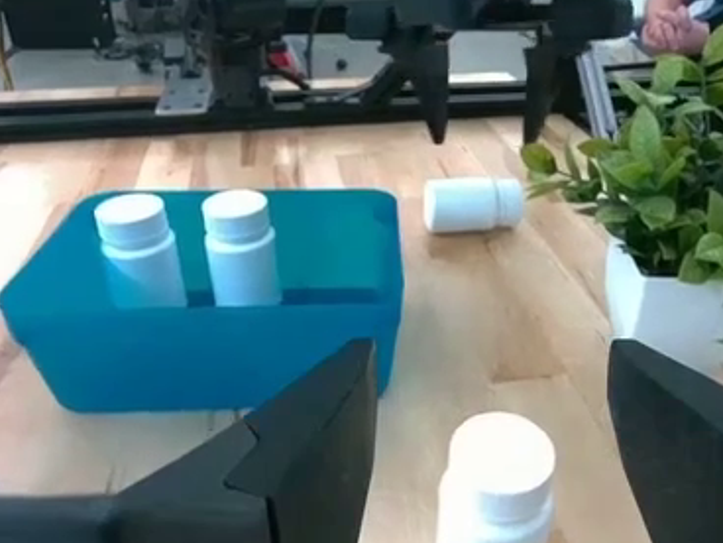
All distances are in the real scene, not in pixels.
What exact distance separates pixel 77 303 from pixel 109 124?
14.09 inches

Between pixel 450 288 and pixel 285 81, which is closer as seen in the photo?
pixel 450 288

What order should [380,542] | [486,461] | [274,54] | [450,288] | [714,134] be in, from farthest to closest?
[274,54] → [450,288] → [714,134] → [380,542] → [486,461]

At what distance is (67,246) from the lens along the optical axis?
0.363 meters

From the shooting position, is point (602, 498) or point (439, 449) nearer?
point (602, 498)

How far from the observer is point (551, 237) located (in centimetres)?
47.8

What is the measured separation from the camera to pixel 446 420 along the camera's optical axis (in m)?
0.325

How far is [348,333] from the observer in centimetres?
30.1

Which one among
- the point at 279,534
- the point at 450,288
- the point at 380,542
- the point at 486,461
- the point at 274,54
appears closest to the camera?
the point at 279,534

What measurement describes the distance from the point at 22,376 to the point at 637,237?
1.084ft

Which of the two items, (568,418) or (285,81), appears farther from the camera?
(285,81)

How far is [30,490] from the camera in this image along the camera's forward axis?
29.9 centimetres

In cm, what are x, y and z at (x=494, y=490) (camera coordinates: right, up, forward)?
(4.3, -7.0, 20.1)

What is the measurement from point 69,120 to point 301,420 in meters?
0.665

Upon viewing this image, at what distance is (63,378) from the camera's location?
0.322 m

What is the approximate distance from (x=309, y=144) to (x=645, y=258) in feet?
1.326

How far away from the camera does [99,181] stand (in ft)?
1.881

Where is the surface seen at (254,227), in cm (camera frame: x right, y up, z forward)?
(-5.9, 2.5, 36.7)

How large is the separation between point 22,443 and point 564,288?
0.321 m

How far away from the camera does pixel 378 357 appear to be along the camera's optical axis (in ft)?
1.030

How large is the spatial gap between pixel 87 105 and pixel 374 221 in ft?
1.449

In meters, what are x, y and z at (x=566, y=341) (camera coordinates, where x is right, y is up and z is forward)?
(0.124, -0.042, 0.372)

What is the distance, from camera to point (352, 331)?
0.300 metres
